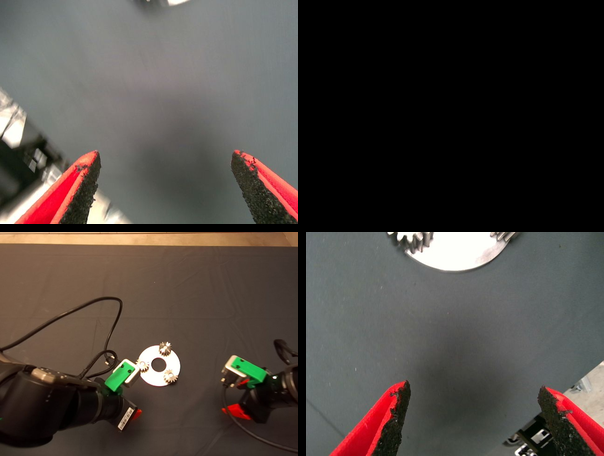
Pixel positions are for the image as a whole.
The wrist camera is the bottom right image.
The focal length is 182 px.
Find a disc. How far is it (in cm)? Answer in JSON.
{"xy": [455, 253], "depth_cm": 17.3}
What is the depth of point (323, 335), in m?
0.164
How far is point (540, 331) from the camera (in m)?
0.209
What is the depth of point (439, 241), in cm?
16.8
